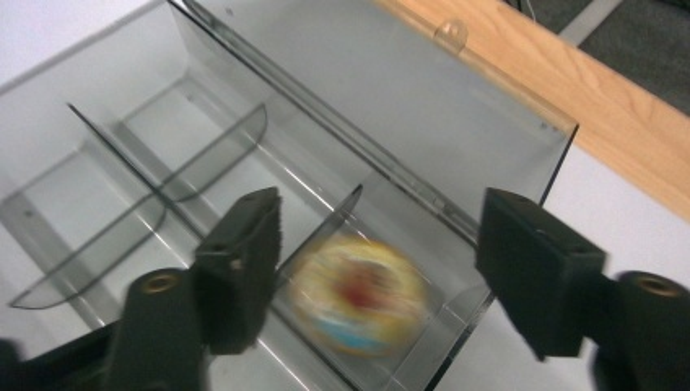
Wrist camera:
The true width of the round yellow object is 2.1in.
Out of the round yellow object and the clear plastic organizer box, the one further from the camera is the clear plastic organizer box.
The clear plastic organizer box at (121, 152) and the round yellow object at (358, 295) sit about 5.2in from each other.
